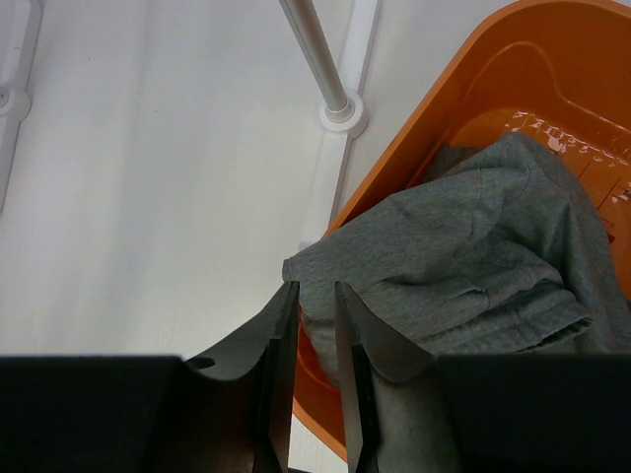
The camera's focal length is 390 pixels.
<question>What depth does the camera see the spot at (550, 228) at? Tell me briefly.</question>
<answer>About 310 millimetres.</answer>
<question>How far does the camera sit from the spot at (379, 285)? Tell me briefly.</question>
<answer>248 millimetres or so.</answer>
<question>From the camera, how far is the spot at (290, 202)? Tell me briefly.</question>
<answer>I'd estimate 482 millimetres.</answer>
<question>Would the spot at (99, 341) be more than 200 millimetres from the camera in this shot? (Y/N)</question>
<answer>Y</answer>
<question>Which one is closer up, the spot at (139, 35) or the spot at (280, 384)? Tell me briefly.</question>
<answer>the spot at (280, 384)</answer>
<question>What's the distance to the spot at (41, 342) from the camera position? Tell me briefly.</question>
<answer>Estimated at 521 millimetres.</answer>
